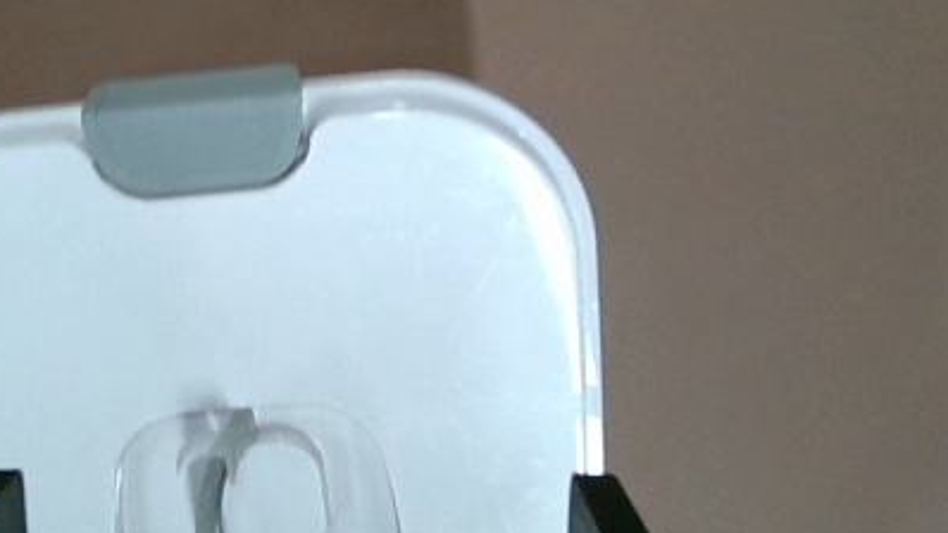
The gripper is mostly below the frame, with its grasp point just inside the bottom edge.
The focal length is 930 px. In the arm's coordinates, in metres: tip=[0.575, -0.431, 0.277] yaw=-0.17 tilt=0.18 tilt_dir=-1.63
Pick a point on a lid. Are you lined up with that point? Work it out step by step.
Lid: pixel (265, 317)
Going straight down, the gripper lands at: (313, 267)
Offset right in the picture ~ -0.015 m
Offset up in the picture ~ -0.018 m
Picture right, in the arm's axes = (cos(yaw), sin(yaw)) = (cos(-0.17), sin(-0.17)) = (0.986, -0.169)
Picture up, in the arm's axes = (-sin(yaw), cos(yaw)) = (0.169, 0.986)
Move = offset right * picture right + offset up * picture up = -0.015 * (0.986, -0.169) + (-0.018) * (0.169, 0.986) = (-0.018, -0.015) m
Goal = tip + move = (0.575, -0.431) + (-0.018, -0.015) = (0.557, -0.446) m
Length of the move = sqrt((-0.018)**2 + (-0.015)**2) = 0.023 m
Lined up (within 0.02 m)? 0.023 >= 0.02, so no
